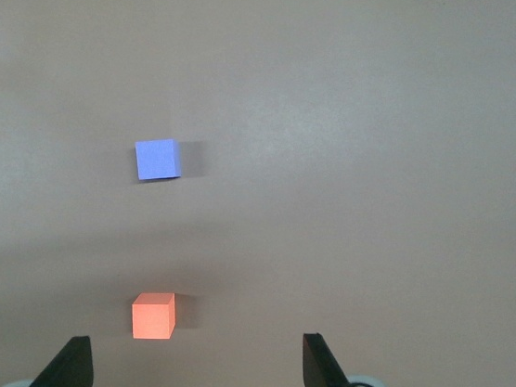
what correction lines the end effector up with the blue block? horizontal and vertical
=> left: 8.4 centimetres and up: 9.6 centimetres
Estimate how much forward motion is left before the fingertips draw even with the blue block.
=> approximately 41.4 centimetres
